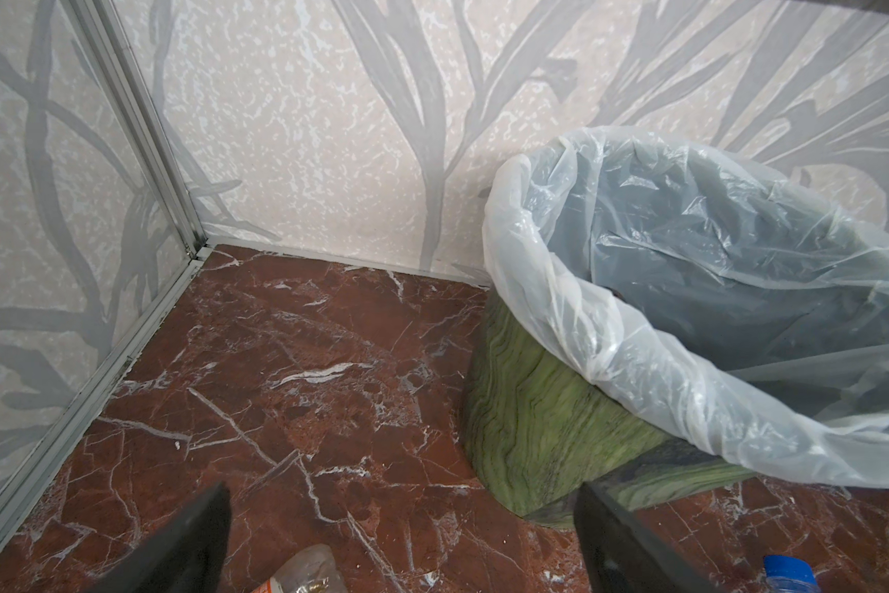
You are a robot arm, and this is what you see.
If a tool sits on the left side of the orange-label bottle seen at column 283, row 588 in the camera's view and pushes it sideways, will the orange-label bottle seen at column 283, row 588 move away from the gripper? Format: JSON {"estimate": "no"}
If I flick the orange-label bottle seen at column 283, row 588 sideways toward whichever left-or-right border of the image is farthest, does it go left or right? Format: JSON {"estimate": "right"}
